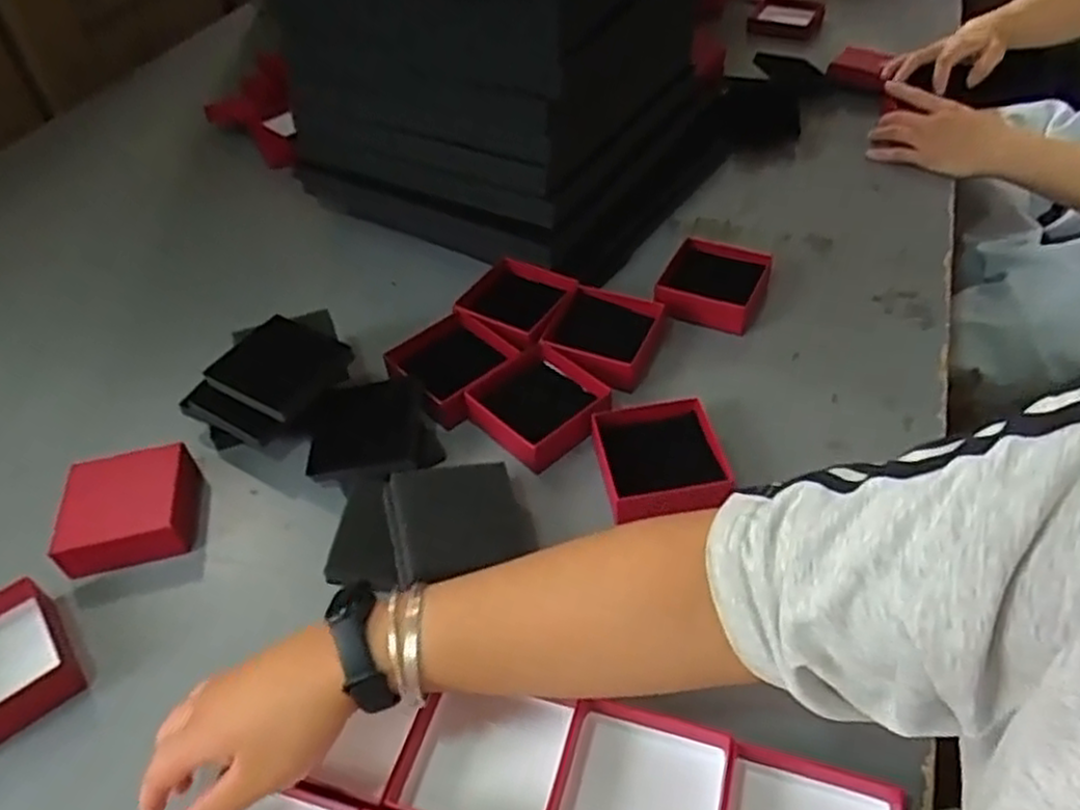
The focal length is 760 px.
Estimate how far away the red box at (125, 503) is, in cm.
58.0
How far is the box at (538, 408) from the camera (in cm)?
63.2
